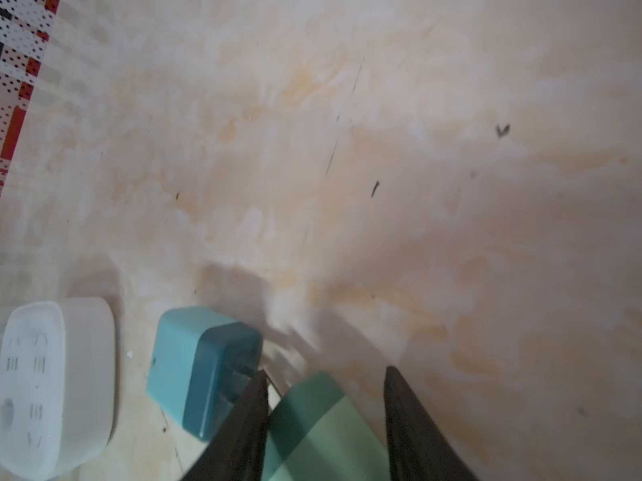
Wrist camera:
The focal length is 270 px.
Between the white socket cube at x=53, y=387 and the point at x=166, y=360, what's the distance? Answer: Best guess: 99 millimetres.
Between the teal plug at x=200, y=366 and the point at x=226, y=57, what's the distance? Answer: Best guess: 163 millimetres.
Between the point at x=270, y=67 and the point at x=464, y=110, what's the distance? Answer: Best guess: 103 millimetres.
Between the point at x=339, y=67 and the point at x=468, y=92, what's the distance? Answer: Best guess: 59 millimetres.
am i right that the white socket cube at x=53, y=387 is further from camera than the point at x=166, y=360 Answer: Yes.
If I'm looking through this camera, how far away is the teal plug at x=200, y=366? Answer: 111 millimetres or so.
